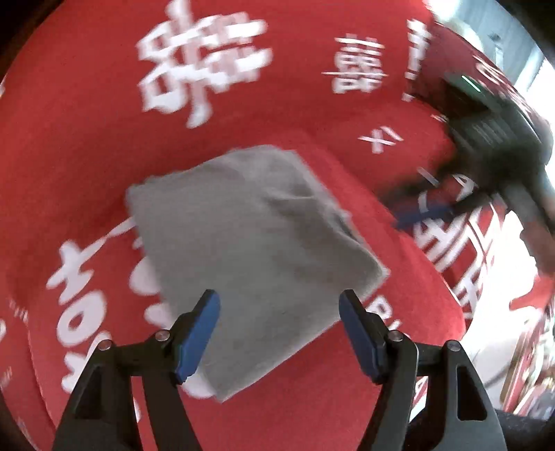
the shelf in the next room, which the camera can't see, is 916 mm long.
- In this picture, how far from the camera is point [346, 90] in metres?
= 0.367
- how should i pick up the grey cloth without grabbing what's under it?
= pinch just a raised edge or fold of the grey cloth and lift slowly so the red fabric stays put.
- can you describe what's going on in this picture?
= a grey cloth with one corner folded over is lying on a red fabric with white patterns and characters. two dark gripper fingers reach in from the bottom, and a blurry dark gripper-like thing is at the upper right.
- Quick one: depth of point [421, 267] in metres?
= 0.249
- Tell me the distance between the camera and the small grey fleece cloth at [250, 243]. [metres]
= 0.226
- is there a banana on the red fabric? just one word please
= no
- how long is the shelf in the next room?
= 916 mm
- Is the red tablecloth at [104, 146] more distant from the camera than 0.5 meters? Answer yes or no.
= no
